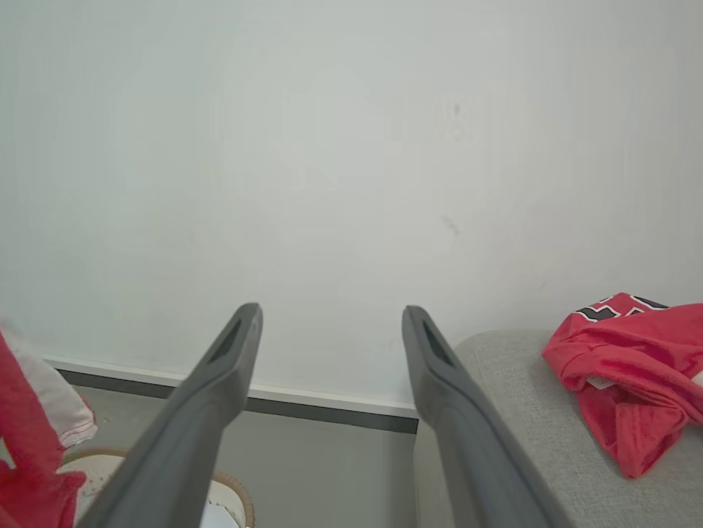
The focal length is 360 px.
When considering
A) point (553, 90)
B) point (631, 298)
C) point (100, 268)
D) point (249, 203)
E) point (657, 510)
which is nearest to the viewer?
point (657, 510)

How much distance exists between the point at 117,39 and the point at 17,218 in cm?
39.3

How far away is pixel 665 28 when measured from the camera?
45.2 centimetres

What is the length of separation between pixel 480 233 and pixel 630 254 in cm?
22.9

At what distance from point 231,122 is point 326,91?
15.0cm

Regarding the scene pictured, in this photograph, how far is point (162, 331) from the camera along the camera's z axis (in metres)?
0.687

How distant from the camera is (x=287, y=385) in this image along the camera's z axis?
27.88 inches

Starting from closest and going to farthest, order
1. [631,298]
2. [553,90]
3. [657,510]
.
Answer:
1. [657,510]
2. [631,298]
3. [553,90]

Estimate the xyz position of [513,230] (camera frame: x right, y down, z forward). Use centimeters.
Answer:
(24.5, -5.1, 55.8)

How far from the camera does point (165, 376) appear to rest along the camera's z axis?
725 millimetres

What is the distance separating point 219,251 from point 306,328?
20.8 centimetres

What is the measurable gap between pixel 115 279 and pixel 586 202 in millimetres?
814

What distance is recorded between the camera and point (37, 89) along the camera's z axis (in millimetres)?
544

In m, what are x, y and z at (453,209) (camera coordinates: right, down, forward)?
(0.152, -0.083, 0.555)

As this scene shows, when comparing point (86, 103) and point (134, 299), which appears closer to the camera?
point (86, 103)

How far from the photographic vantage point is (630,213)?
1.747ft

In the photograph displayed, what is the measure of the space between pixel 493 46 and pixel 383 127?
0.168 meters

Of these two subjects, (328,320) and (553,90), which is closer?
(553,90)

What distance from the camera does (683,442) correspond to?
0.884 ft

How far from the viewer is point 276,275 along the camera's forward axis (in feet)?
2.035

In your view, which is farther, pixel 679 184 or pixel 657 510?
pixel 679 184

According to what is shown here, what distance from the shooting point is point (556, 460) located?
0.277 metres

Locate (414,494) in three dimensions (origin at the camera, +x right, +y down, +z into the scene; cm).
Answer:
(10.8, 40.2, 59.3)
